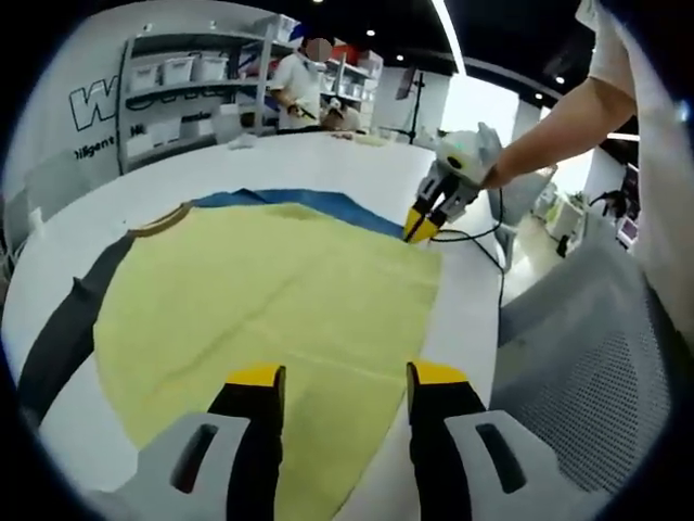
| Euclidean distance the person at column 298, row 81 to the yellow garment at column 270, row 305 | 161.2cm |
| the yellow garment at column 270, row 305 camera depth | 20.0cm |
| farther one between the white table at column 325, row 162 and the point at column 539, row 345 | the white table at column 325, row 162 |
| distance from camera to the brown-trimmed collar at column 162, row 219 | 28.5cm |
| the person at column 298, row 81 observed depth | 118.3cm |
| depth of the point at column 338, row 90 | 289.5cm |
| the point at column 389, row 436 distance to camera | 12.1cm |
